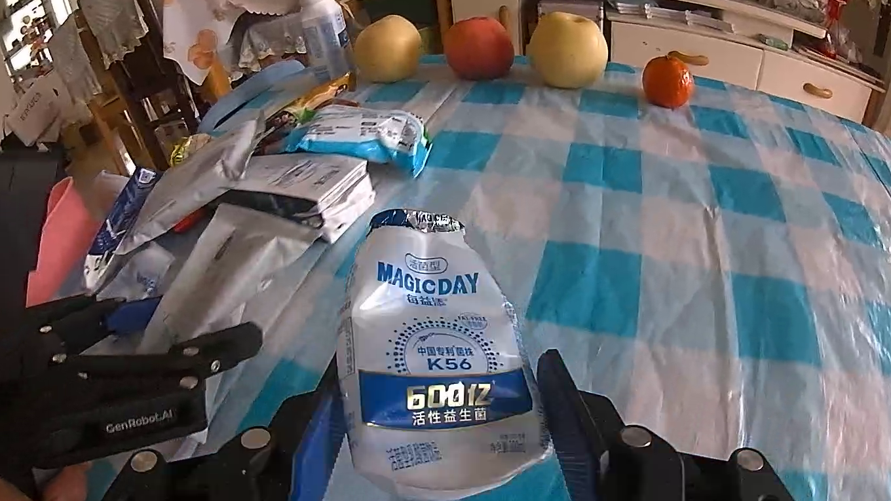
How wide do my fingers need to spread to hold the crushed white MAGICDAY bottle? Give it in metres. 0.05m.
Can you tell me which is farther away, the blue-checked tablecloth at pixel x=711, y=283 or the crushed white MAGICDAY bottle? The blue-checked tablecloth.
